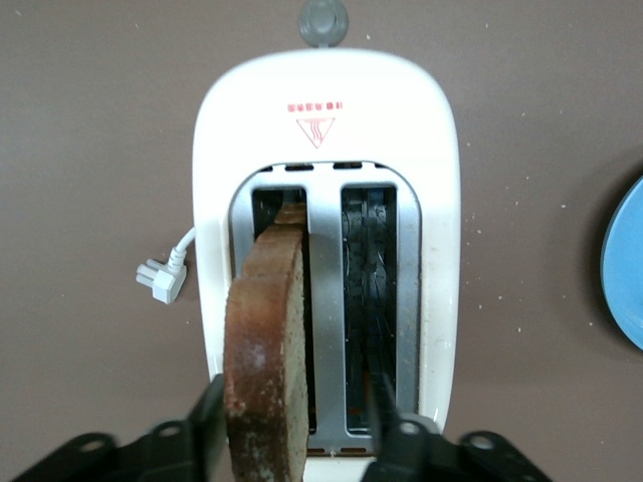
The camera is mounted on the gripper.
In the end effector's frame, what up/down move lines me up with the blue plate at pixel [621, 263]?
33 mm up.

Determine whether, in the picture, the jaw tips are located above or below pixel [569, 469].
Above.

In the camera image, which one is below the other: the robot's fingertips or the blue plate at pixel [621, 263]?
The robot's fingertips.

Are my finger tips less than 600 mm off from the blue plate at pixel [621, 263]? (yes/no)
Yes.

